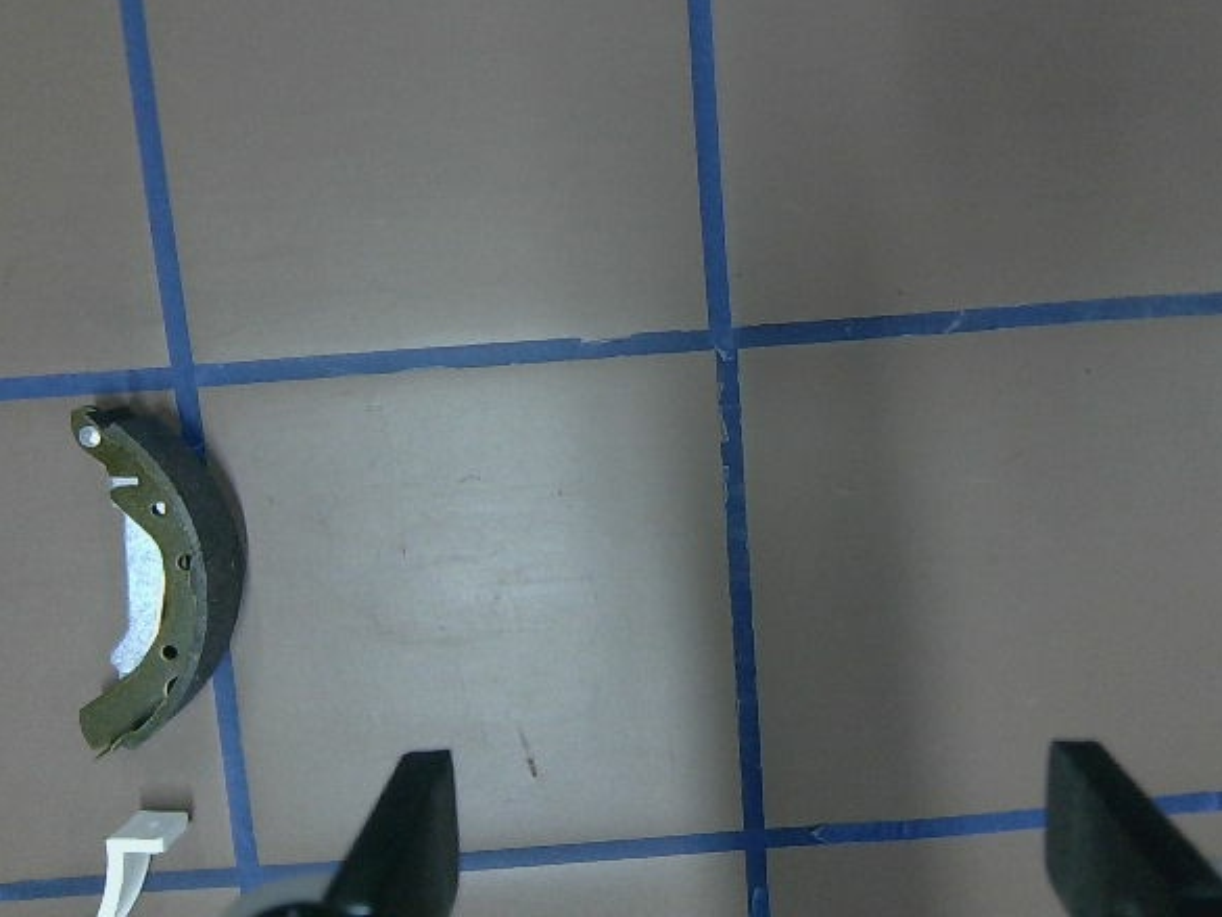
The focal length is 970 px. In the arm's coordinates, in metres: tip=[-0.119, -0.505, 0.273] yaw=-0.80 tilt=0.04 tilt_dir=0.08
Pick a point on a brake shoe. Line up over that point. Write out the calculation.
Brake shoe: at (172, 573)
Going straight down, the gripper lands at: (687, 494)
Gap right in the picture ≈ -0.224 m
Gap up in the picture ≈ -0.027 m
Picture right, in the arm's axes = (cos(yaw), sin(yaw)) = (cos(-0.80), sin(-0.80)) = (0.697, -0.717)
Picture up, in the arm's axes = (-sin(yaw), cos(yaw)) = (0.717, 0.697)
Move = gap right × picture right + gap up × picture up = -0.224 × (0.697, -0.717) + (-0.027) × (0.717, 0.697) = (-0.175, 0.142) m
Goal = tip + move = (-0.119, -0.505) + (-0.175, 0.142) = (-0.294, -0.363) m
Distance to move = √((-0.175)² + 0.142²) = 0.225 m
Already lined up (within 0.02 m)? 0.225 ≥ 0.02, so no
